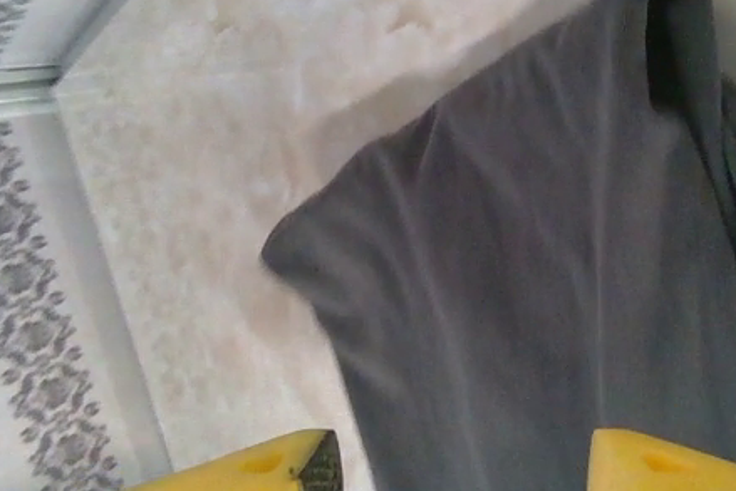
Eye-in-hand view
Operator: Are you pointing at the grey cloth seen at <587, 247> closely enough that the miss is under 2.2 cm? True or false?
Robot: False.
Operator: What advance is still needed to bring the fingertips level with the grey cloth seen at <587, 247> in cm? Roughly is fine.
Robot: 11
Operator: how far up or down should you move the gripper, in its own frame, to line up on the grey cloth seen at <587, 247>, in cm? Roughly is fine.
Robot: 3 down
